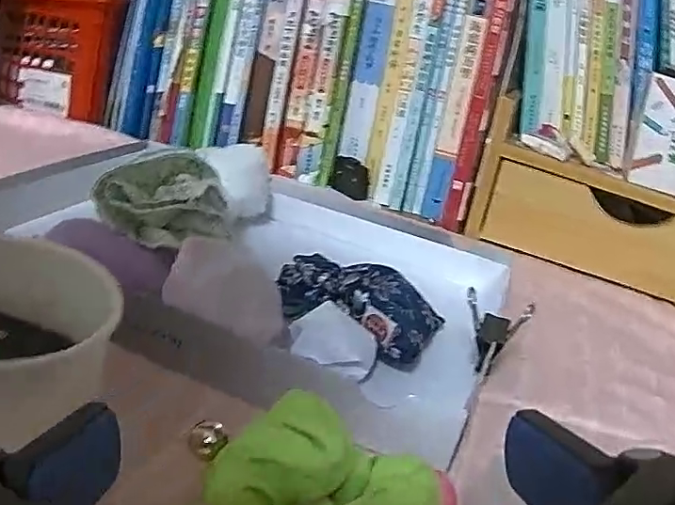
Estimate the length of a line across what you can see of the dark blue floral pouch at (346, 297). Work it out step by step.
True size ≈ 8.9 cm
Opposite edges: (280, 268), (434, 336)
Size in pixels = √((434 - 280)² + (336 - 268)²) = 168 px
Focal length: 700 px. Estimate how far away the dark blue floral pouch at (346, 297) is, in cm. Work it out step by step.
Depth = focal length × true size / size in pixels = 700 × 8.9 / 168 = 37.1 cm
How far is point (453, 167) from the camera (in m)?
0.616
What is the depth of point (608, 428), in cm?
34.2
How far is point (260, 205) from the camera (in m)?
0.490
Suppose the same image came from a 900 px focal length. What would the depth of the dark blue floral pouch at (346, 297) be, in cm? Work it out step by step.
Depth = focal length × true size / size in pixels = 900 × 8.9 / 168 = 47.7 cm
